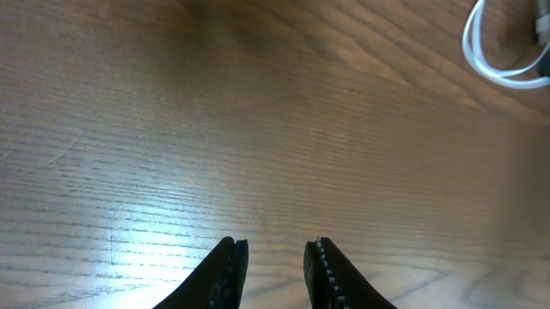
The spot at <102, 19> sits 15.3 cm from the camera.
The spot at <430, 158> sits 26.6 cm from the camera.
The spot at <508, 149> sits 30.6 cm from the camera.
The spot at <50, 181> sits 16.0 cm from the camera.
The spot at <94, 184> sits 16.8 cm from the camera.
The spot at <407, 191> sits 26.4 cm from the camera.
